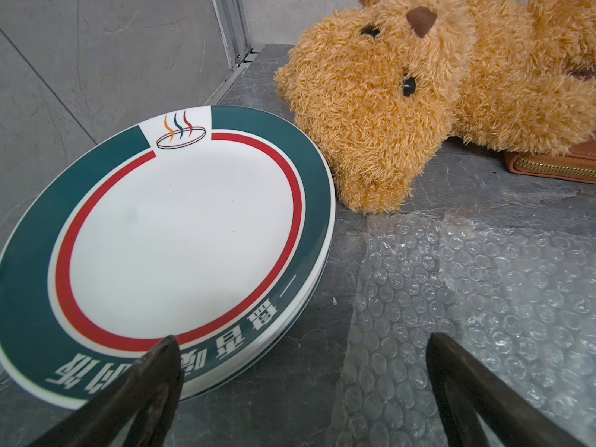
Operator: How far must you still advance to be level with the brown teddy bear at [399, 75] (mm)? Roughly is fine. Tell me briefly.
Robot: It's 110 millimeters.
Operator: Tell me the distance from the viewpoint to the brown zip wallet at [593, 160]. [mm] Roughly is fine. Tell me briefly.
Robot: About 177 millimeters from the camera.
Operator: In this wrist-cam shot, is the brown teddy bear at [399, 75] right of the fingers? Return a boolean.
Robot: true
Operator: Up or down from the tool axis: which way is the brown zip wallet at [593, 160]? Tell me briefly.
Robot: It's up.
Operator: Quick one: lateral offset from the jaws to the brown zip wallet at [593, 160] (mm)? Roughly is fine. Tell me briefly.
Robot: Roughly 205 millimeters right for the brown zip wallet at [593, 160].
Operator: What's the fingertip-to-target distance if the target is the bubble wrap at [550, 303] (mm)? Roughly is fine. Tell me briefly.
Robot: 152 millimeters from the fingertips.
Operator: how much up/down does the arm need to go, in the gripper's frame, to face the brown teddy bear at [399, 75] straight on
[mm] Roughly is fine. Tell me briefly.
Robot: Offset is 92 millimeters up.
